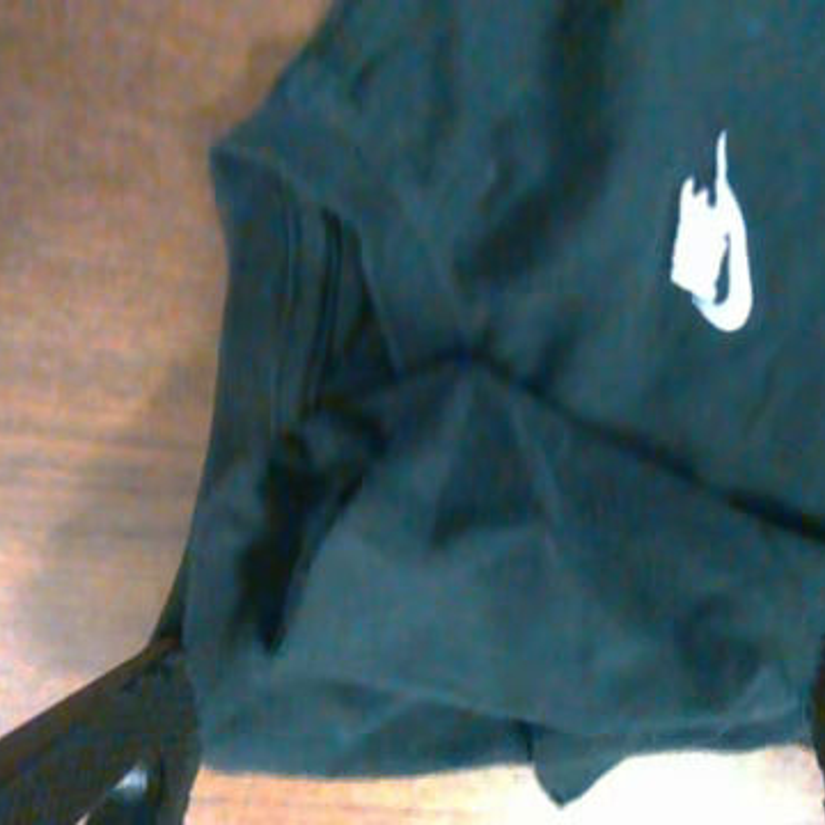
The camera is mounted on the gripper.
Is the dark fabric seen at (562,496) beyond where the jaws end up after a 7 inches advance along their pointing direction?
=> nope
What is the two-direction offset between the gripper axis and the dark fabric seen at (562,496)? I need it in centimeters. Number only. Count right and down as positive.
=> +1.3, +2.7
